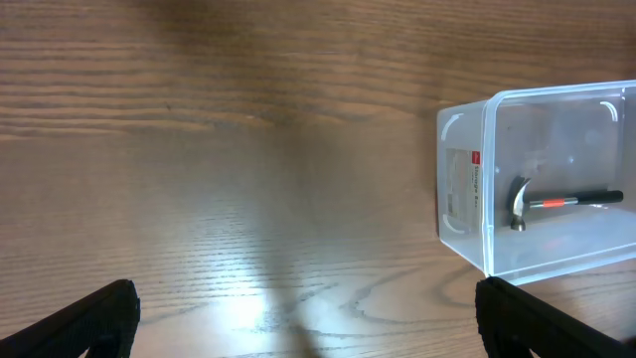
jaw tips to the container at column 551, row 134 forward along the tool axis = 330 mm.
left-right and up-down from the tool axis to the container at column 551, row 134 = 300 mm right / 59 mm down.
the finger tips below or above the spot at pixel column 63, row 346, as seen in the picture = Above.
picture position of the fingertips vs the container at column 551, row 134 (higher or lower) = Lower.
